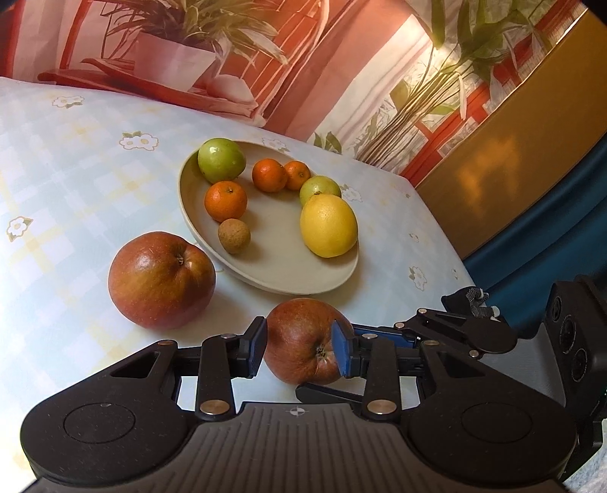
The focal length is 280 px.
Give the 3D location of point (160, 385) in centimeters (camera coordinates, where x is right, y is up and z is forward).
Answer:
(-3.7, -3.5, 6.6)

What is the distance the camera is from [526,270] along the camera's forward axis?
0.613 meters

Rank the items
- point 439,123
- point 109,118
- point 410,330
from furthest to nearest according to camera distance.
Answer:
point 439,123, point 109,118, point 410,330

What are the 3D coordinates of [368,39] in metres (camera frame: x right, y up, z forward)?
(0.130, 0.390, 0.390)

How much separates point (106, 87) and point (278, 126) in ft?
1.144

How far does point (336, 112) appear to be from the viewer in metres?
0.534

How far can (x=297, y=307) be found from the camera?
0.165 metres

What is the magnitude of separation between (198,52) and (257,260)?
367mm

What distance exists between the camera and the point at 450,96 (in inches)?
20.36

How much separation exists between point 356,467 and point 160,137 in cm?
33.7

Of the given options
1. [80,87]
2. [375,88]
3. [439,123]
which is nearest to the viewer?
[80,87]

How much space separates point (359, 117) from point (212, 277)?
0.532 m

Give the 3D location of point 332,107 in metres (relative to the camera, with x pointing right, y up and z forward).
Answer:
(0.073, 0.303, 0.521)

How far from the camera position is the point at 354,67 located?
0.445 metres

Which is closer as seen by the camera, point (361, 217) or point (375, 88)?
point (361, 217)

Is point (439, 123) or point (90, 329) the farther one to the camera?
point (439, 123)

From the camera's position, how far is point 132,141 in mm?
251

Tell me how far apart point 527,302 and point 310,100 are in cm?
76.5

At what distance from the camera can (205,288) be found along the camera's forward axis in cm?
15.7

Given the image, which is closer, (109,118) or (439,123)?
(109,118)

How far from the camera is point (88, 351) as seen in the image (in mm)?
135

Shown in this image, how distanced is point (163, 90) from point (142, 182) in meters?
0.278

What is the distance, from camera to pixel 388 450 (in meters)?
0.045
